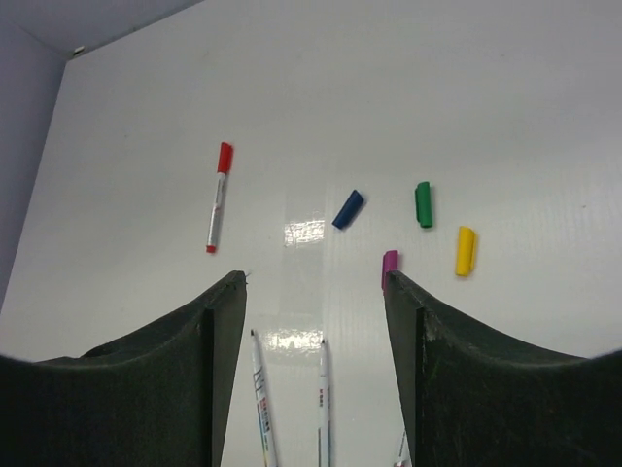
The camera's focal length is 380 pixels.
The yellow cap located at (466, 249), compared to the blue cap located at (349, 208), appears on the right side in the image.
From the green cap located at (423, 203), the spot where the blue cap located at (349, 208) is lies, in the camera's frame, 64 mm left, 2 mm down and 33 mm forward.
